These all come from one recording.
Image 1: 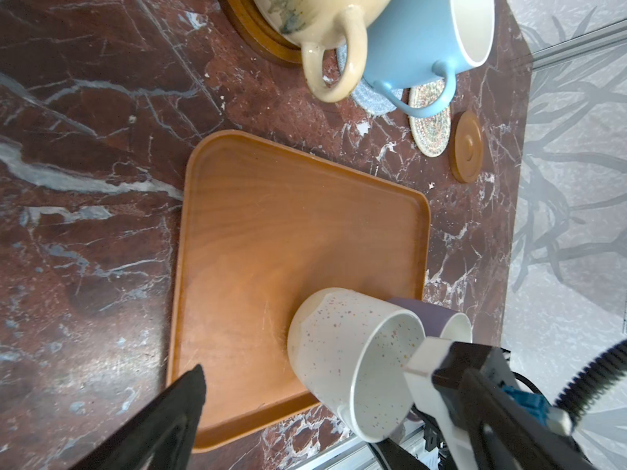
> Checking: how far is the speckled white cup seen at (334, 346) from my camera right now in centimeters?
19.9
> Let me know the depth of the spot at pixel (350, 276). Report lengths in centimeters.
29.1
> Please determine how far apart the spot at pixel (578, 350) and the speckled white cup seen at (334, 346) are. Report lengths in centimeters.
71.5
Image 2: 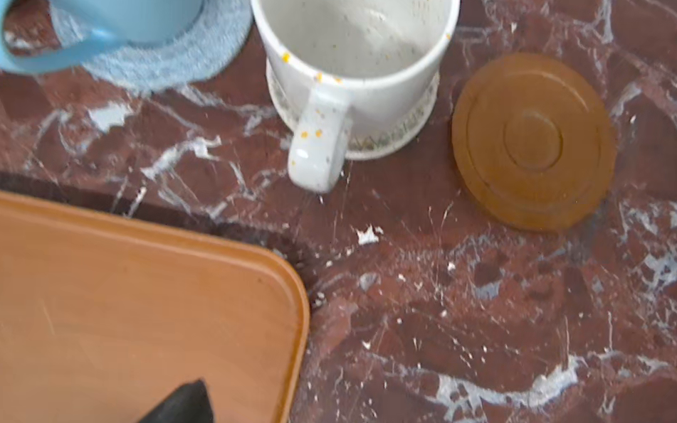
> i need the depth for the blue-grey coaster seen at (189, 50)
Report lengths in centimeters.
29.8
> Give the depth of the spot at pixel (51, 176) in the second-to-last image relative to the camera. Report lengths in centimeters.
15.4
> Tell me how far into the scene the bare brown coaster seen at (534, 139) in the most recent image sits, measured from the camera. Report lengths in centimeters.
28.5
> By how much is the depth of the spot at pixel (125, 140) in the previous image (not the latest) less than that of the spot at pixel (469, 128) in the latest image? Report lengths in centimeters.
11.4
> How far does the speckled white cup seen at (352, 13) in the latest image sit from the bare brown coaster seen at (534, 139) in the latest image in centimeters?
13.6
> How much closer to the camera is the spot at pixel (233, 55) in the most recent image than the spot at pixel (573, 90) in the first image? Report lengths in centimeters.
30.9
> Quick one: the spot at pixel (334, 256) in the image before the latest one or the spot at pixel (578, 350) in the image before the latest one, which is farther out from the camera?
spot at pixel (578, 350) in the image before the latest one
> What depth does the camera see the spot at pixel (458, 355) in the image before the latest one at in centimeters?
13.8
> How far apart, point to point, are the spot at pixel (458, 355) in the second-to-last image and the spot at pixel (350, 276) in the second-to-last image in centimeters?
15.9
